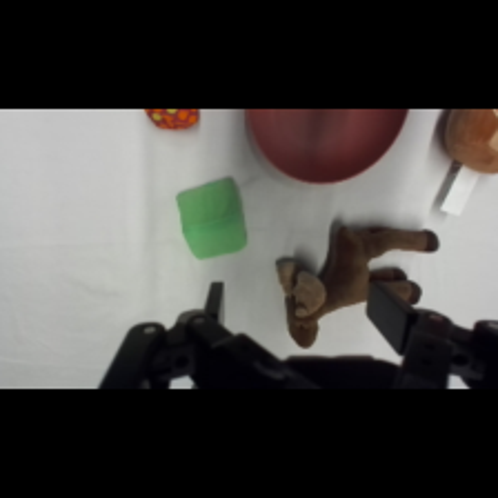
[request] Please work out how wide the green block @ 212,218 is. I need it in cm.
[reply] 7.6 cm, roughly.
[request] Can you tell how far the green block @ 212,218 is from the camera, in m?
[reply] About 0.342 m.
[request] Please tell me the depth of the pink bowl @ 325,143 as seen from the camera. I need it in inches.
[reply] 13.8 in from the camera.
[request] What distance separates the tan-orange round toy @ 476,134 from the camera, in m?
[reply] Depth: 0.291 m.
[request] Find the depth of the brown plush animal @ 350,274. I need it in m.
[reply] 0.359 m from the camera.
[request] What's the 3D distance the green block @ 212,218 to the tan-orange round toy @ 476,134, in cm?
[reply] Looks like 31.0 cm.
